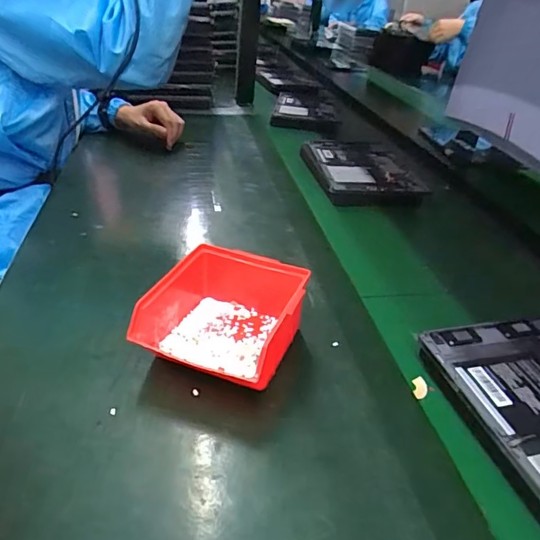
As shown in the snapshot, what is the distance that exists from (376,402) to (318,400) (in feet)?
0.166

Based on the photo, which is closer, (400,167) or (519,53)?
(519,53)

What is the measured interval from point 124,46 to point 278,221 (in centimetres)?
31.5

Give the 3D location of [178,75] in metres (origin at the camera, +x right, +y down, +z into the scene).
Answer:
(-0.222, -0.473, 1.133)

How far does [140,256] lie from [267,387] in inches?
10.53

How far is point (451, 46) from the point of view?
2018 mm

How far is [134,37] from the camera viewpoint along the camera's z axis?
0.632 metres

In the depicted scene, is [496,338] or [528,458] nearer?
[528,458]

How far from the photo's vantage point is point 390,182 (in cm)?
79.5

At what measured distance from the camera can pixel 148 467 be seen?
33.6 cm

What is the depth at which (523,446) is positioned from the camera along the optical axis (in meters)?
0.353

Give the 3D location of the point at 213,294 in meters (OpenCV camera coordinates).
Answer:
(-0.060, 0.026, 0.497)

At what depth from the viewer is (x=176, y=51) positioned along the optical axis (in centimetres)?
67.5

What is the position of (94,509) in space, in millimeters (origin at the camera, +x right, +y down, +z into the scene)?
(-115, 157, 305)

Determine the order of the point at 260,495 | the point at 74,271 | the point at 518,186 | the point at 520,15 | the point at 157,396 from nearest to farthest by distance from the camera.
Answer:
the point at 260,495, the point at 157,396, the point at 74,271, the point at 520,15, the point at 518,186

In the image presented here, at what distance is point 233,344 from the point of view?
440 mm

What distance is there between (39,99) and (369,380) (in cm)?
62.1

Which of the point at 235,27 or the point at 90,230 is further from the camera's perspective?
the point at 235,27

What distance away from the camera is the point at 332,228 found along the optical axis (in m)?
0.680

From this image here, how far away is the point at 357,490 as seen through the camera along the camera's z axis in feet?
1.085

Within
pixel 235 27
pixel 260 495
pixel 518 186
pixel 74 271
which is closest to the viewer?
pixel 260 495

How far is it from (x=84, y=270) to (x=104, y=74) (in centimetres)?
28.4

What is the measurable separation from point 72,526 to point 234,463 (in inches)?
4.40
